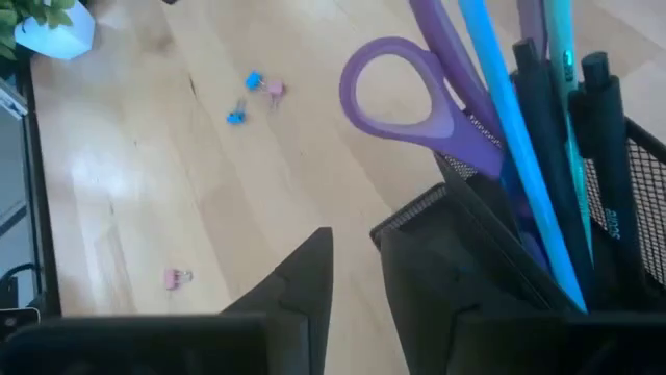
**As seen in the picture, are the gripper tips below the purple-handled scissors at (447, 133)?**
yes

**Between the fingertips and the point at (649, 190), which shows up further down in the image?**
the fingertips

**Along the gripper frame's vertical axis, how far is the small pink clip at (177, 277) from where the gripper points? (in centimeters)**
down by 11.6

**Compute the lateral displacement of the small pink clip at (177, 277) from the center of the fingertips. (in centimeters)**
left by 14.3

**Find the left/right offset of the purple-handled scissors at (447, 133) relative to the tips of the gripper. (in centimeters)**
right by 3.1

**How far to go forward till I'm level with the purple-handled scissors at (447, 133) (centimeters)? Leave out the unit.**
2.5

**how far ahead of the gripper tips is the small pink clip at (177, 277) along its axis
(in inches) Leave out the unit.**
5.6

